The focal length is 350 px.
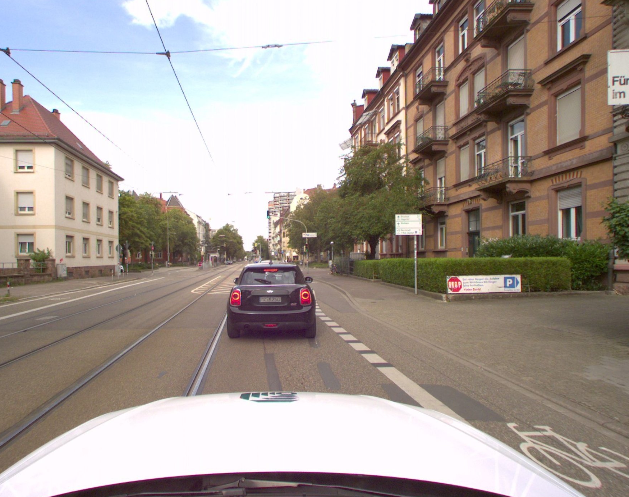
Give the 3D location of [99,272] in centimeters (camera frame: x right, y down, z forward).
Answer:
(-2006, 214, 2972)

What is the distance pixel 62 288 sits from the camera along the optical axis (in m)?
18.3

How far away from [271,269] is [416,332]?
334 cm

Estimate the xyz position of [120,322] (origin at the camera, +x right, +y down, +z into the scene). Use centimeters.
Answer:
(-498, 187, 823)

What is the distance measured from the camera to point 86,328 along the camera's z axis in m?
7.38

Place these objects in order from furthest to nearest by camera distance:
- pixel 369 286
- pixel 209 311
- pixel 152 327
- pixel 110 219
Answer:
pixel 110 219, pixel 369 286, pixel 209 311, pixel 152 327

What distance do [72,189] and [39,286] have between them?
990 centimetres

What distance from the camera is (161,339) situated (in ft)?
21.0

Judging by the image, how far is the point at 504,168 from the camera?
710 inches

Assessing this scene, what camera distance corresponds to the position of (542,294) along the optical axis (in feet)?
40.5

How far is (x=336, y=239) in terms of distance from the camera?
22303 millimetres

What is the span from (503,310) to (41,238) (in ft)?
90.2

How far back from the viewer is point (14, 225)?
72.4ft

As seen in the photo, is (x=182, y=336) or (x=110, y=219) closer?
(x=182, y=336)

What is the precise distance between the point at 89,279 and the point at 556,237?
30.4m

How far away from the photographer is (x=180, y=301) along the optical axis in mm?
12500

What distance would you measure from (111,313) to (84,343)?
13.0 ft

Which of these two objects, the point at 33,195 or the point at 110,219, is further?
the point at 110,219

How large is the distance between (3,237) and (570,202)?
32.5 meters

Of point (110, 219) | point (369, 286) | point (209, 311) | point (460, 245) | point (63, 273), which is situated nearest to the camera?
point (209, 311)

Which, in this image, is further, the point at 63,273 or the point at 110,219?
the point at 110,219

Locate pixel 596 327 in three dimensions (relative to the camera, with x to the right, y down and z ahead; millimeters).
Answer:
(5384, 1535, 7648)

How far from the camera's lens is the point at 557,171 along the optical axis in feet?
49.3
